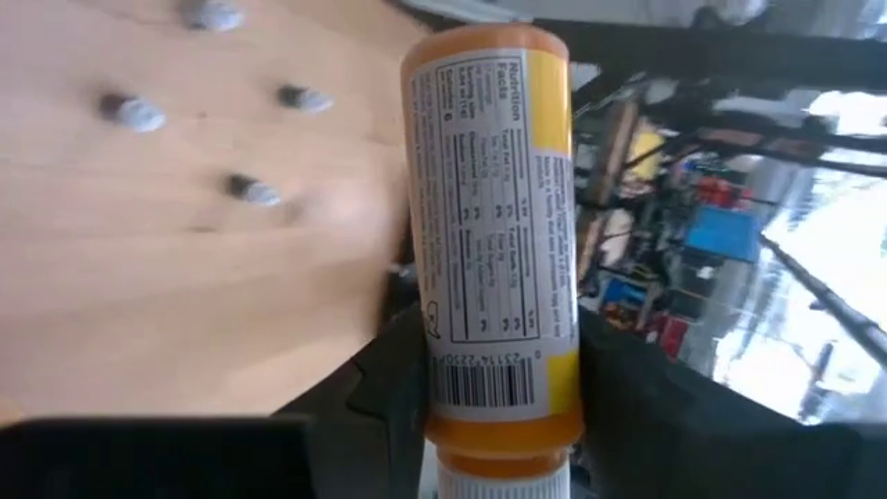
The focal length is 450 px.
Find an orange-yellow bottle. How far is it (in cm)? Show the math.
Pixel: (488, 221)
Endpoints: (418, 268), (574, 258)
Size in the image = √((574 - 418)² + (268 - 258)²) = 156 px
True size ≈ 3.0 cm
Distance from the camera = focal length · true size / size in the image = 450 · 3.0 / 156 = 8.7 cm
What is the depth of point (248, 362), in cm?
44.7
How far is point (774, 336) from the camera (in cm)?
347.4
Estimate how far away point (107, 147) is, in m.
0.287
